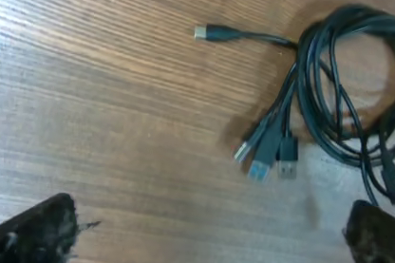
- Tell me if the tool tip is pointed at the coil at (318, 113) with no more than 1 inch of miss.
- nope
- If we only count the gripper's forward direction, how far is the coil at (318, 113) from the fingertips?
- 0.112 meters
